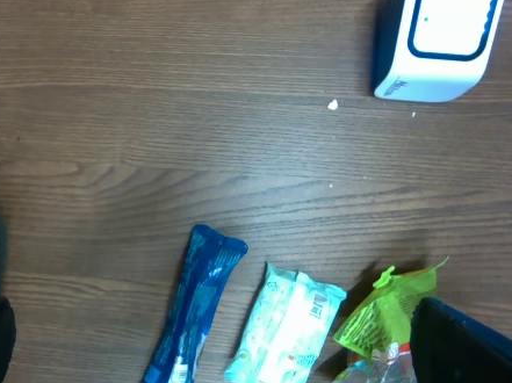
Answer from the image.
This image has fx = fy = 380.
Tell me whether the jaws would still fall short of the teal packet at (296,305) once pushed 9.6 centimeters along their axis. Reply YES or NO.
YES
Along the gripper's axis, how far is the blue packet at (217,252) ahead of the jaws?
Approx. 238 millimeters.
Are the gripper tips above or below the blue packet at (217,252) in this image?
The gripper tips appear below the blue packet at (217,252) in the image.
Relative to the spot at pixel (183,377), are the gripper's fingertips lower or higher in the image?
In the image, the gripper's fingertips appear higher than the spot at pixel (183,377).
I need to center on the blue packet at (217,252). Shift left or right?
Easy: right.
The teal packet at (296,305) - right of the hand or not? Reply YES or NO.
YES
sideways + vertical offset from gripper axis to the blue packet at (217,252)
Go 10 millimeters right and 153 millimeters down.
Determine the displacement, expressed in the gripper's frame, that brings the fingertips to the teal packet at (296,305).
Move 88 millimeters right, 199 millimeters down and 212 millimeters forward.
